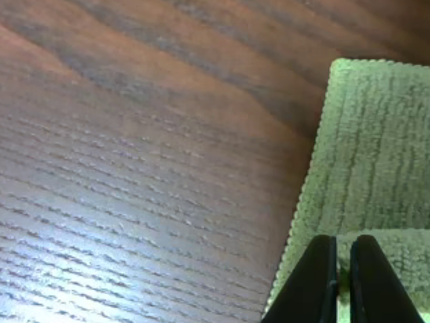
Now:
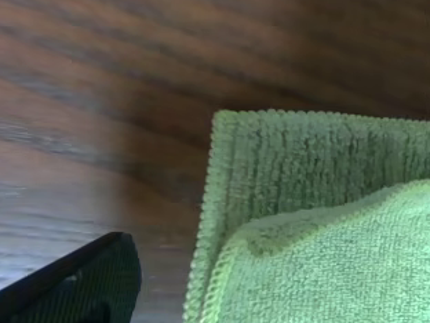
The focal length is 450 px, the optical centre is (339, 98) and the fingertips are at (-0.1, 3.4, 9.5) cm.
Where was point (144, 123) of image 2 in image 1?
[267, 53]
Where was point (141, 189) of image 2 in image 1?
[257, 108]
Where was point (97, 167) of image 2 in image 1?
[225, 83]
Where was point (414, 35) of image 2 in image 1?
out of view
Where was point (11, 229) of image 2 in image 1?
[156, 122]
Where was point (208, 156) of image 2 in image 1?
[324, 97]
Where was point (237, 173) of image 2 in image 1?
[347, 111]
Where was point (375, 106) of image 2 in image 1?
out of view
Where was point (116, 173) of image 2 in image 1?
[240, 90]
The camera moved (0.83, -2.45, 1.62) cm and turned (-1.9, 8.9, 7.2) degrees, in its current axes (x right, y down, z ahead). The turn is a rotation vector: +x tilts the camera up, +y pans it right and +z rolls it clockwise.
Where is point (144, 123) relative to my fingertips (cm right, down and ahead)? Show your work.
In image 1: (267, 53)
Lens distortion: small
Without the rotation = (267, 53) rotated by (1.9, -8.9, -7.2) degrees = (186, 50)
Parallax in y = 50 − 123 = -73 px
Pixels from centre = 50 − 98 = -48 px
Depth = (focal length × move down − pixels from centre × move ahead) / parallax = (450 × (-2.45) − (-48) × 1.62) / (-73) = (-1102.5 − (-77.76)) / (-73) = -1024.74 / (-73) = 14.0 cm
Right of the camera = (x − centre x) × depth / focal length = (144 − 339) × 14.0 / 450 = -6.1 cm
Down from the camera = (y − centre y) × depth / focal length = (123 − 98) × 14.0 / 450 = 0.8 cm
From the fingertips = (right, down, depth) − fingertips = (-6.1, 0.8, 14.0) − (-0.1, 3.4, 9.5) = (-6.0, -2.6, 4.5) cm
Between the fingers? no
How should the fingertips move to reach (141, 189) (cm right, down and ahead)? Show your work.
In image 1: (257, 108)
Lens distortion: small
Without the rotation = (257, 108) rotated by (1.9, -8.9, -7.2) degrees = (183, 108)
Parallax in y = 108 − 189 = -81 px
Pixels from centre = 108 − 98 = 10 px
Depth = (focal length × move down − pixels from centre × move ahead) / parallax = (450 × (-2.45) − 10 × 1.62) / (-81) = (-1102.5 − 16.2) / (-81) = -1118.7 / (-81) = 13.8 cm
Right of the camera = (x − centre x) × depth / focal length = (141 − 339) × 13.8 / 450 = -6.1 cm
Down from the camera = (y − centre y) × depth / focal length = (189 − 98) × 13.8 / 450 = 2.8 cm
From the fingertips = (right, down, depth) − fingertips = (-6.1, 2.8, 13.8) − (-0.1, 3.4, 9.5) = (-6.0, -0.6, 4.3) cm
Between the fingers? no
